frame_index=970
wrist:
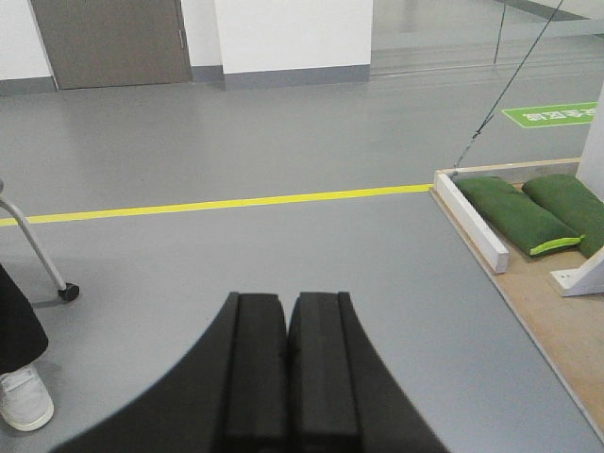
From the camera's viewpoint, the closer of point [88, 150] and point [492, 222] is point [492, 222].
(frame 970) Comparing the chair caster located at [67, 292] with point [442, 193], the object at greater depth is point [442, 193].
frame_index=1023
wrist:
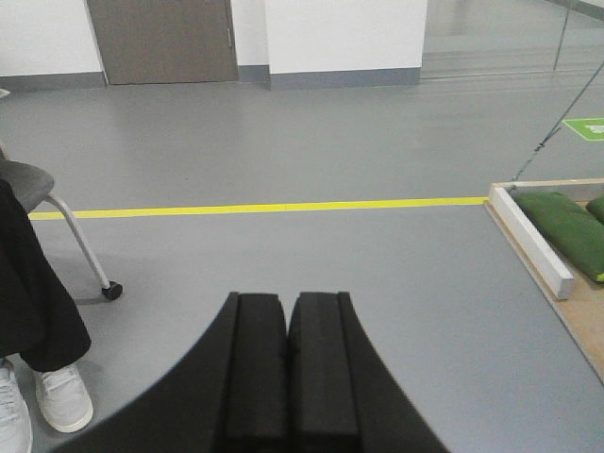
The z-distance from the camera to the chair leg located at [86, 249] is 1.34 meters.
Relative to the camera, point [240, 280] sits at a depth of 1.46 meters.
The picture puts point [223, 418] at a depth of 0.08 meters.
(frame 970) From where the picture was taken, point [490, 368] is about 1.14 meters away.
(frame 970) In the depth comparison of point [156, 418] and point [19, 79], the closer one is point [156, 418].
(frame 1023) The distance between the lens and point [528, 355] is 1.17 meters.
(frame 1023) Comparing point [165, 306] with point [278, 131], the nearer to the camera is point [165, 306].
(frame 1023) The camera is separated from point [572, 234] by 1.43 meters.
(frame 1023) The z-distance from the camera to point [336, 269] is 1.48 meters.
